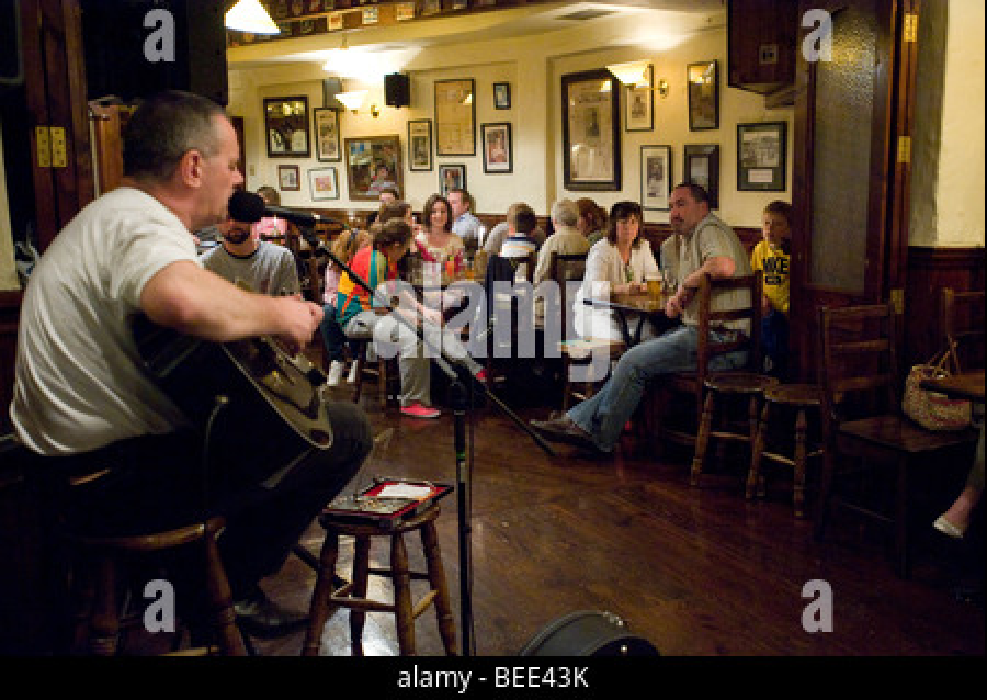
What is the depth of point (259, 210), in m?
2.289
